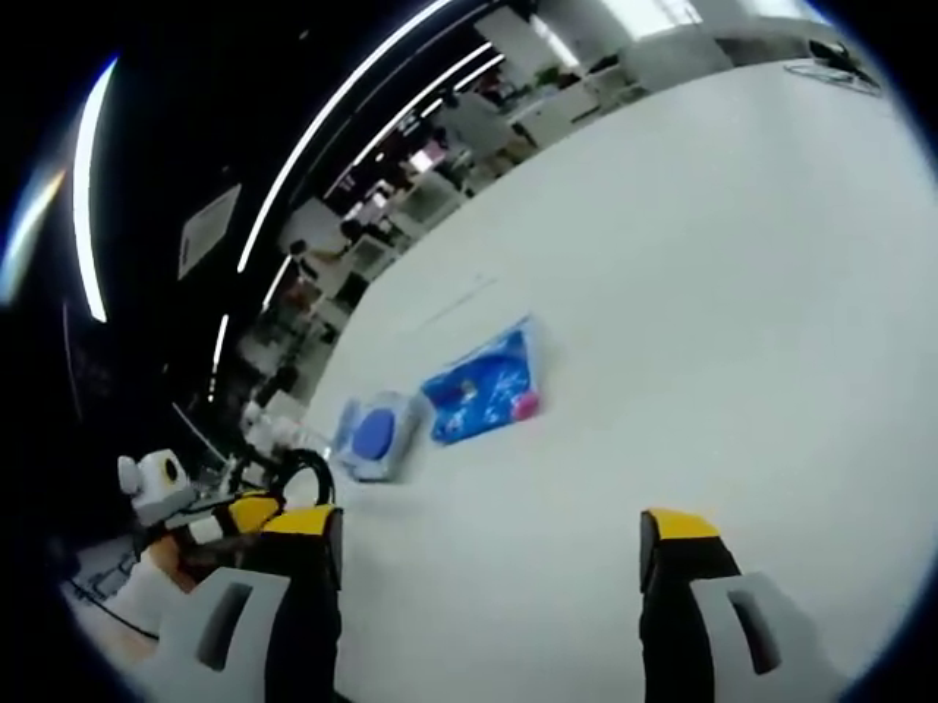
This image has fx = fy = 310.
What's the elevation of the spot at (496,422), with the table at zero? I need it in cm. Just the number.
0.0
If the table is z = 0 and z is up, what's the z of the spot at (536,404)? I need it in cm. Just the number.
0.0
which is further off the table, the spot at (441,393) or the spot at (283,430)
spot at (283,430)
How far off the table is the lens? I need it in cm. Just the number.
18.4
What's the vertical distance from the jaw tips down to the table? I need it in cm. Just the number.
7.7
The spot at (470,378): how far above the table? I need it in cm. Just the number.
1.7
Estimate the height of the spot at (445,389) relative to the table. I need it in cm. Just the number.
2.4
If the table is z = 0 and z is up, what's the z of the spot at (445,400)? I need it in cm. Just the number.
1.6
